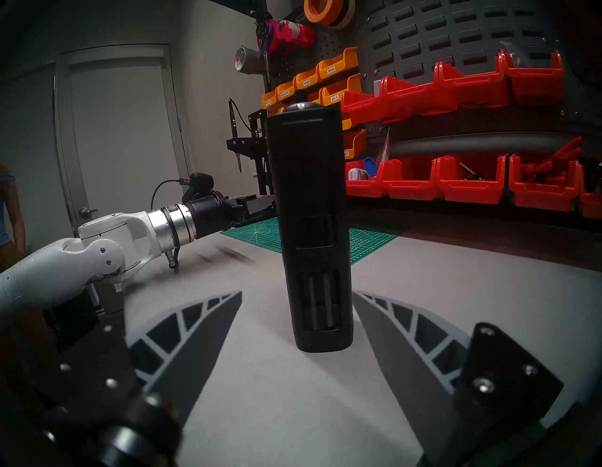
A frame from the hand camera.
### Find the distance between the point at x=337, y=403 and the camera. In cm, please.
14.9 cm from the camera.

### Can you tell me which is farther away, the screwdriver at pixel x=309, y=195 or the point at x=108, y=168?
The point at x=108, y=168 is more distant.

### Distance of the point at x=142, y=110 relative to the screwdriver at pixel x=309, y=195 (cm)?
Roughly 241.5 cm in a straight line.

